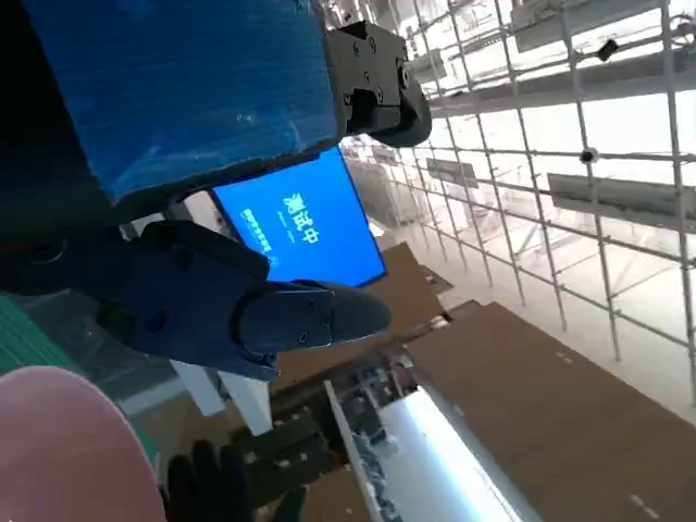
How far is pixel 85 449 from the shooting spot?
33.4 centimetres

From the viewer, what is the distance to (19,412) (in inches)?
11.40

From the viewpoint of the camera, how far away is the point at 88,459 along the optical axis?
33.5 cm

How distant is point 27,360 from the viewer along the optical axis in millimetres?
423

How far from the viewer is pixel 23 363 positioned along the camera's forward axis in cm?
41.1

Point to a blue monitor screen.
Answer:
(299, 224)
